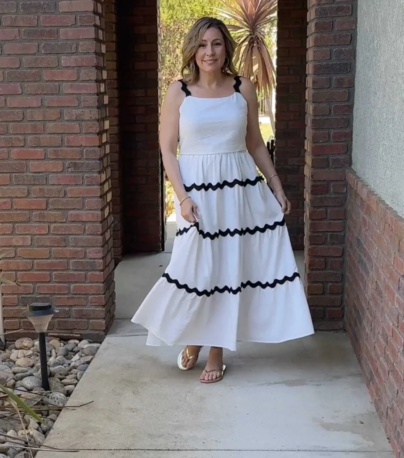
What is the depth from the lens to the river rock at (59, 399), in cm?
312.7
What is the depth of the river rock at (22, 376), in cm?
339.3
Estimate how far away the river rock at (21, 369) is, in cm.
346.7
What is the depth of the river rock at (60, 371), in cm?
348.2
